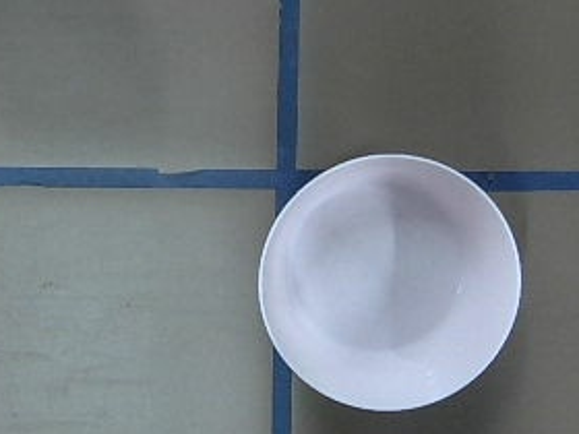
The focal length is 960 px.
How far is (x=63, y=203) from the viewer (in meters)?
0.48

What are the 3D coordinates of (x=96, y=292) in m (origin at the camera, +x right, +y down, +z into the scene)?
(-0.098, 0.038, 0.483)

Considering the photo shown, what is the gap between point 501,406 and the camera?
497 millimetres

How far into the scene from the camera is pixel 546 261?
0.49 metres

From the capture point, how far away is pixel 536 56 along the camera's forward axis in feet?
1.56

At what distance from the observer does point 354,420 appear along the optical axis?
1.626 feet

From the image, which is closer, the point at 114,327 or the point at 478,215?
the point at 478,215

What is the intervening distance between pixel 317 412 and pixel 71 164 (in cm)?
17.8

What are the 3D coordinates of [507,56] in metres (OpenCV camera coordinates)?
(0.107, -0.079, 0.475)

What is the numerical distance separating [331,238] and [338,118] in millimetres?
60

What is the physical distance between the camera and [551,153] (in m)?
0.48

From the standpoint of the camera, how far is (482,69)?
0.47 metres

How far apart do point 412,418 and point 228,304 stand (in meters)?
0.11

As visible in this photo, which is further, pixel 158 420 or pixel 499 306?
pixel 158 420

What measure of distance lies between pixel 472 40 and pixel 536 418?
0.641 feet

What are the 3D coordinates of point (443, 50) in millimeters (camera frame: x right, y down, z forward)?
(75, -82, 473)

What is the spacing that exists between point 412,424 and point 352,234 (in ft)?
0.34

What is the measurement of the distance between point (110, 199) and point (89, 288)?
0.05 m

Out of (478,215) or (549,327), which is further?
(549,327)

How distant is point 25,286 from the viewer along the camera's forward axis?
1.580ft

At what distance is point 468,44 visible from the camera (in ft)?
1.55
